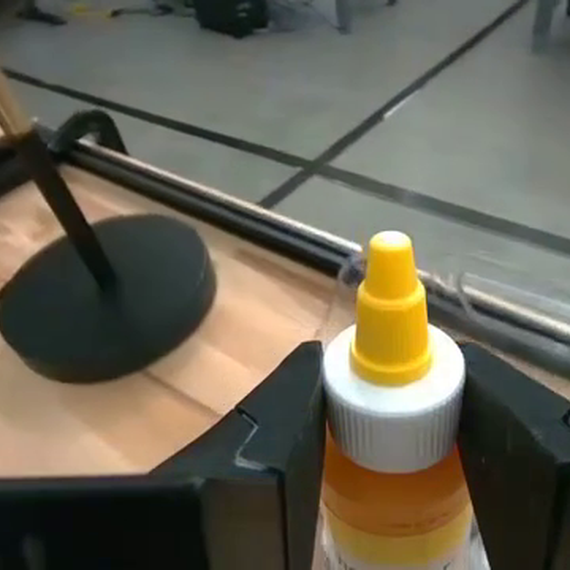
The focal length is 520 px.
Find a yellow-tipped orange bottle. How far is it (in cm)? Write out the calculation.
Pixel: (395, 490)
Edges: (328, 400), (459, 400)
Span in pixels = 459 − 328 = 131 px
Physical span ≈ 2.3 cm
Depth = focal length × physical span ÷ span in pixels = 520 × 2.3 ÷ 131 = 9.1 cm
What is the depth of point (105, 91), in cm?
281.3
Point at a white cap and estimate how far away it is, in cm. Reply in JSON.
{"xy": [395, 421], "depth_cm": 8.5}
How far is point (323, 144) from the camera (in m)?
2.200
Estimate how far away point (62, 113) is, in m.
2.671
